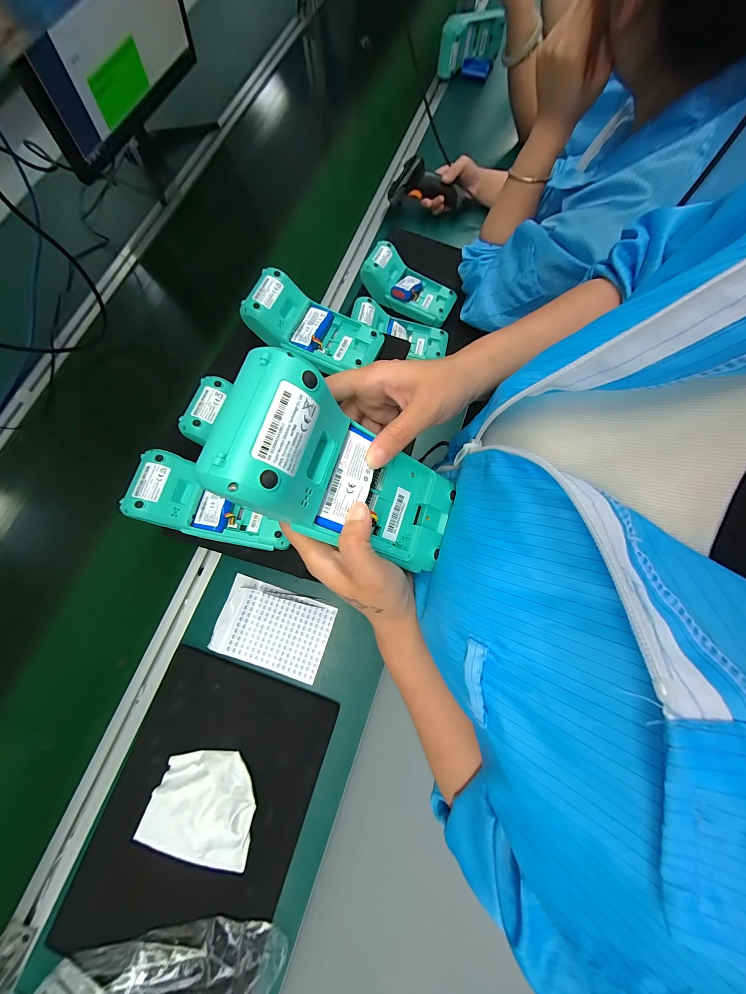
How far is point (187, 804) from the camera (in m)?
0.406
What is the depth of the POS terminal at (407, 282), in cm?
60.9
